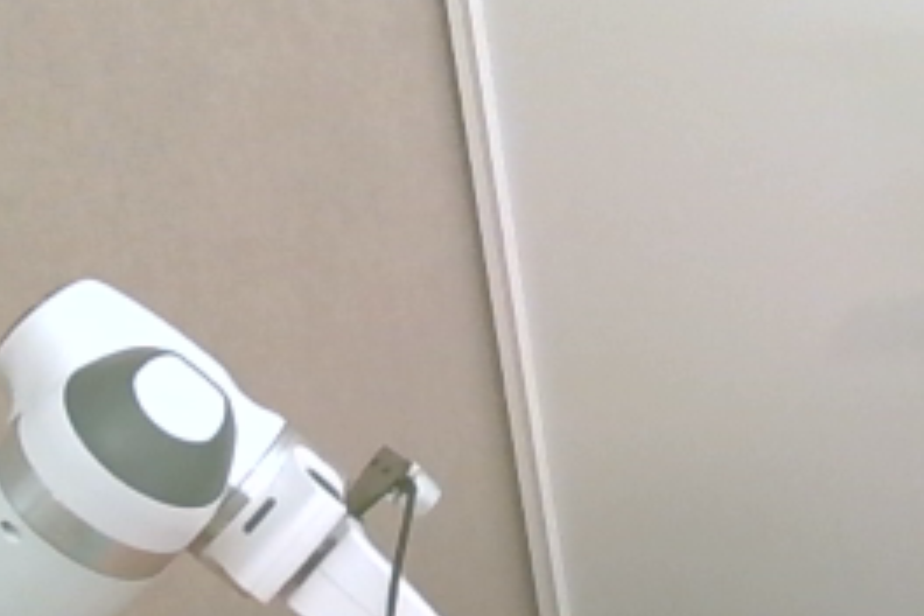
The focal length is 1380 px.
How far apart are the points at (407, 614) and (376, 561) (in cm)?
3.0
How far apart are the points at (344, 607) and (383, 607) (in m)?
0.02
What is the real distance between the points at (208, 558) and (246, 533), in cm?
3.2
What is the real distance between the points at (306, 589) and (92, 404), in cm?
13.6
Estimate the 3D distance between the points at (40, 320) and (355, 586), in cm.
20.0
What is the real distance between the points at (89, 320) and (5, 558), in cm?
13.0
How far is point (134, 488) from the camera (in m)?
0.60
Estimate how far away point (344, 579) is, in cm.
67.2
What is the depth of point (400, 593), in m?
0.68
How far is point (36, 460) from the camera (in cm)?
60.2
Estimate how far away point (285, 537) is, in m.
0.67
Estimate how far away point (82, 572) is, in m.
0.62
